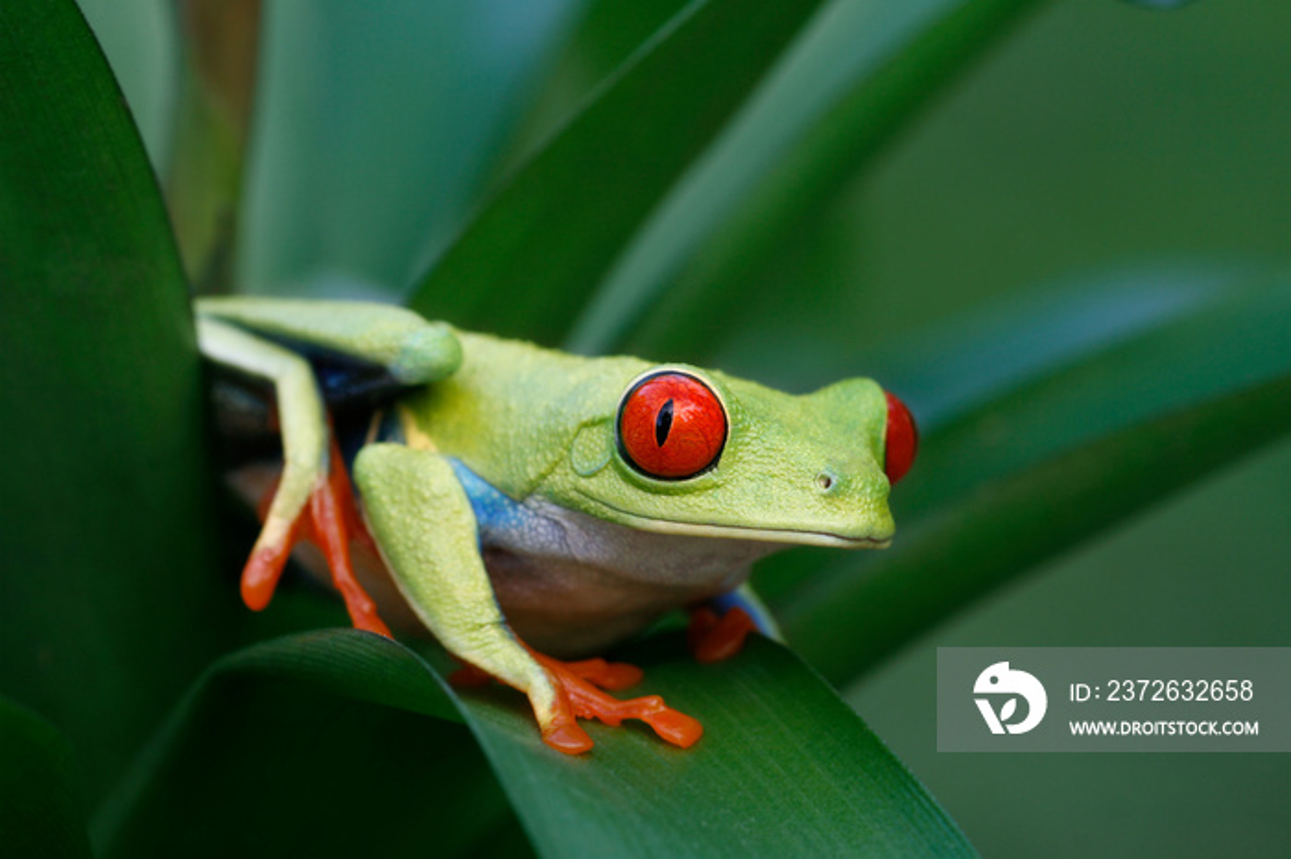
Q: Guess how far the red-eyed tree frog is from the lens.
A: The red-eyed tree frog sits about 11.4 cm away.
